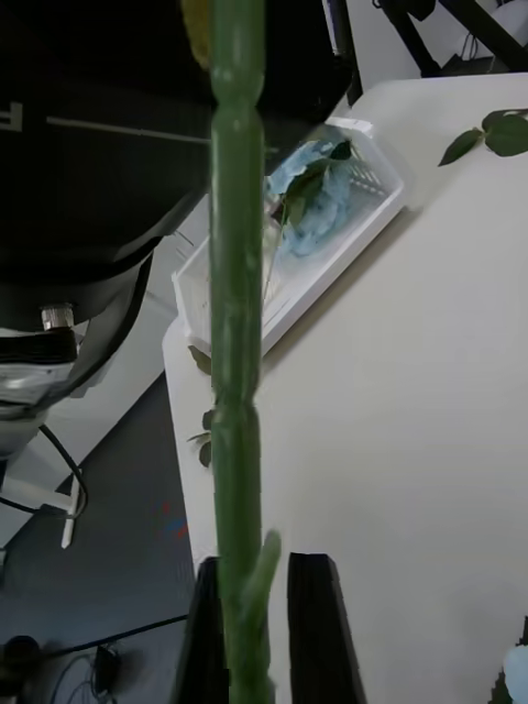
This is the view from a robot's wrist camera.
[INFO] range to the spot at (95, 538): 245.6 cm
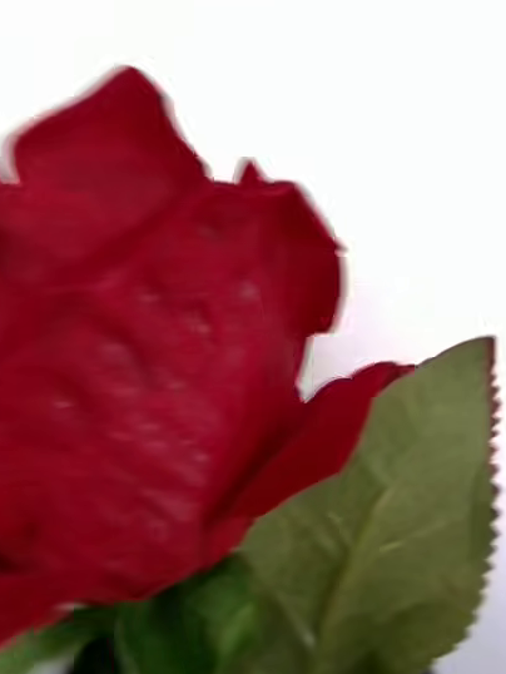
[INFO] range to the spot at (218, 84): 13.2 cm
